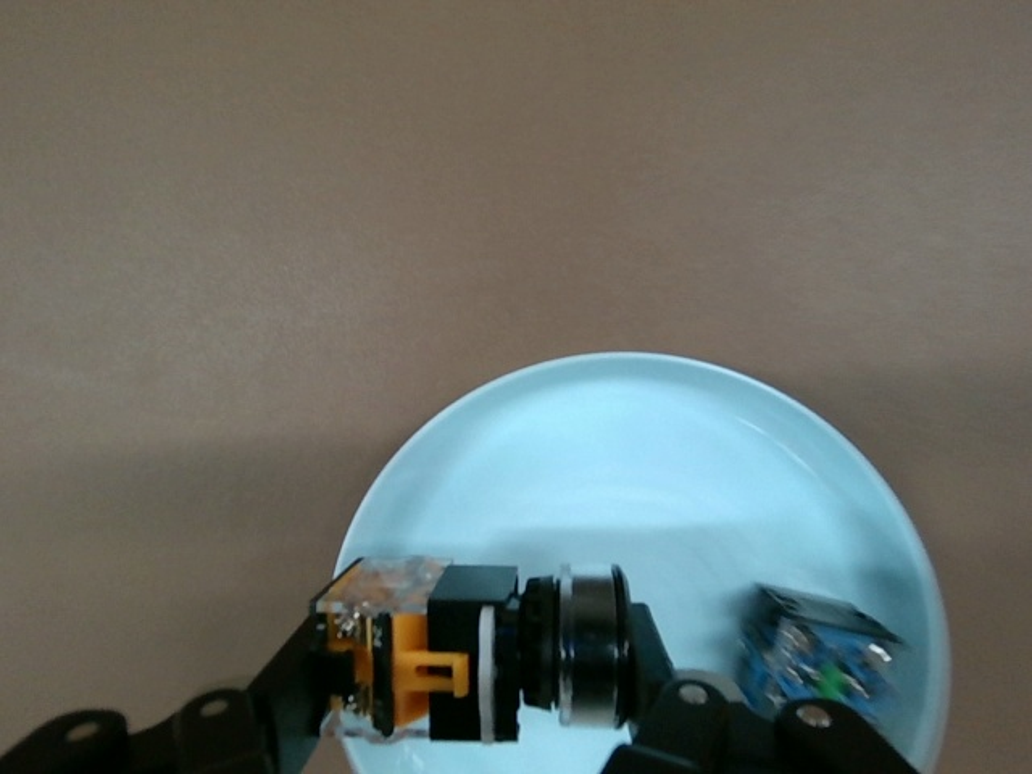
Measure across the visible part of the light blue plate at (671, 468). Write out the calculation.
Real size ≈ 16.4 cm
Edge pixels: (419, 431), (943, 610)
Apparent size = √((943 − 419)² + (610 − 431)²) = 554 px
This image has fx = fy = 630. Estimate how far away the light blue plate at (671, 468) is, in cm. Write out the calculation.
Distance = focal length × real size ÷ apparent size = 630 × 16.4 ÷ 554 = 18.6 cm
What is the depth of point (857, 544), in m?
0.192
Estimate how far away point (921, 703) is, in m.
0.183
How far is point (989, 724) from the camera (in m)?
0.197
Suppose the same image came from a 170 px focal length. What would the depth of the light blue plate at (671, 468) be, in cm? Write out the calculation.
Distance = focal length × real size ÷ apparent size = 170 × 16.4 ÷ 554 = 5.0 cm
